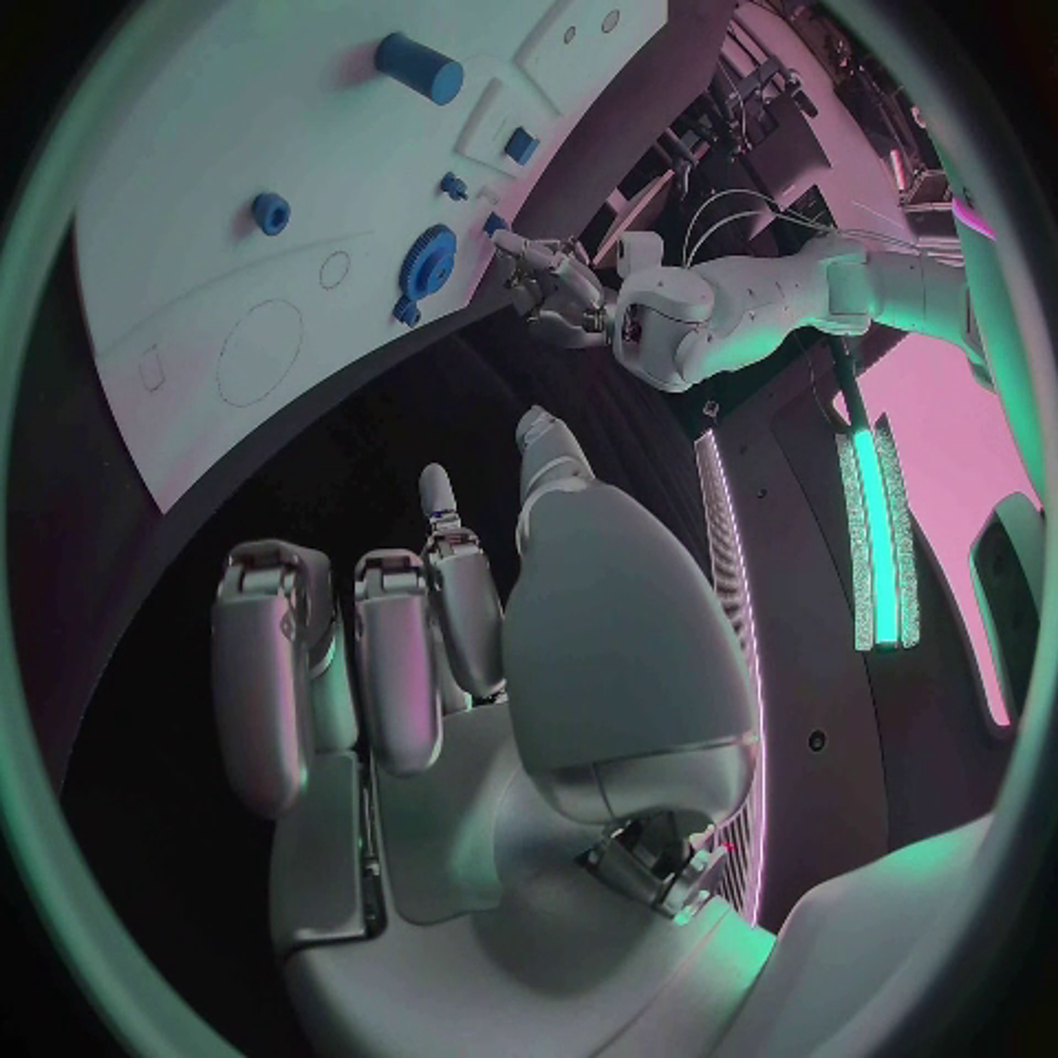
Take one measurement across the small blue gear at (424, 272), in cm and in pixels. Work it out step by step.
Real size ≈ 5.7 cm
Edges: (412, 298), (447, 227)
Size in pixels = √((447 - 412)² + (298 - 227)²) = 79 px
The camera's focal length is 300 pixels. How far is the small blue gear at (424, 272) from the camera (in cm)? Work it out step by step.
Distance from the camera = focal length · real size / size in pixels = 300 · 5.7 / 79 = 21.6 cm
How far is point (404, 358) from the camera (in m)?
0.339
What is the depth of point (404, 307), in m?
0.227
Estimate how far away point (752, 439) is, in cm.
204.5
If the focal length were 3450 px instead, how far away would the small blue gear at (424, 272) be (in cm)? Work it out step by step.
Distance from the camera = focal length · real size / size in pixels = 3450 · 5.7 / 79 = 248.9 cm
